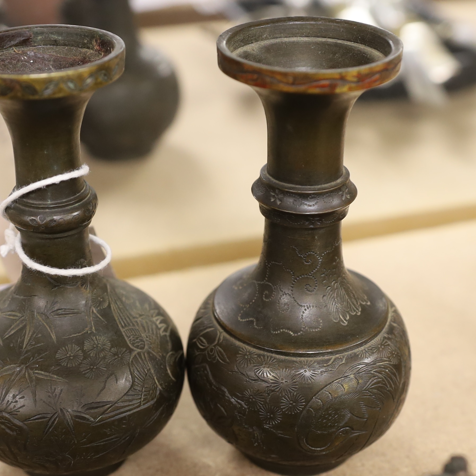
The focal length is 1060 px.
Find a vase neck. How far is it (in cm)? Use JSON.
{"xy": [44, 160], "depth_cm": 35.4}
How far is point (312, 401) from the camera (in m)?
0.364
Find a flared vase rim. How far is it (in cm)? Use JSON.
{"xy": [311, 74], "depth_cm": 32.4}
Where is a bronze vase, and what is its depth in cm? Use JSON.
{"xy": [299, 293], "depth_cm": 37.2}
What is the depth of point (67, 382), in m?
0.365
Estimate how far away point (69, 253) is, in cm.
37.1
